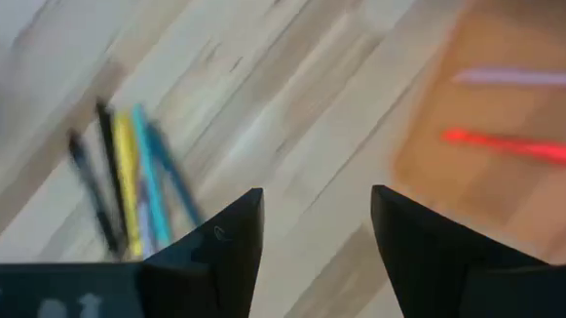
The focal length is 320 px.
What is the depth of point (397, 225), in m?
0.084
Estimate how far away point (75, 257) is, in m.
0.306
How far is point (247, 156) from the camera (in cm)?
29.3
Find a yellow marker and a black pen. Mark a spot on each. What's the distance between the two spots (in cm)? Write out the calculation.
Yellow marker: at (124, 127), depth: about 30.9 cm
Black pen: at (76, 147), depth: about 31.5 cm
Difference across the image: about 5.6 cm
Depth difference = 31.5 - 30.9 = 0.6 cm
Total distance = sqrt(difference across the image^2 + depth difference^2) = sqrt(5.6^2 + 0.6^2) = 5.6 cm
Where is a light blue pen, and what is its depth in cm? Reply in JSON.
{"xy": [154, 191], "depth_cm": 29.8}
